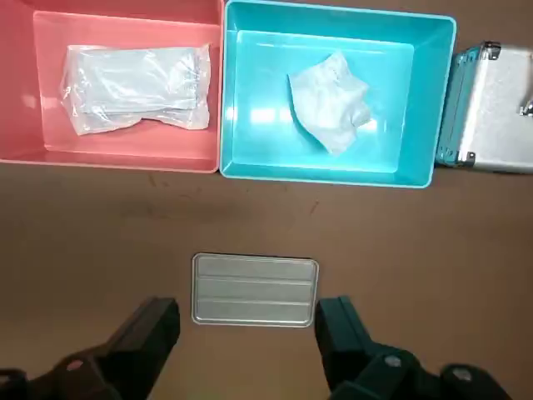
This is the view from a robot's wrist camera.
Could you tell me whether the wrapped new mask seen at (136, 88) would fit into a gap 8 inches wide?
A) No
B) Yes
B)
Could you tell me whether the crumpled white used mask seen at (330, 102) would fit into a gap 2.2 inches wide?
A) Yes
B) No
B)
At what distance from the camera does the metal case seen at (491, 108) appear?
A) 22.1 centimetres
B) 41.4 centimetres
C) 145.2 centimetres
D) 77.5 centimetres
B)
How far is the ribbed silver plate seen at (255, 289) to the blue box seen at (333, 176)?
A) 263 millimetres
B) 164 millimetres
A)
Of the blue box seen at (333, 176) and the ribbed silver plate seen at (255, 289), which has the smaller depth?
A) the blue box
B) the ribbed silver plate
A)
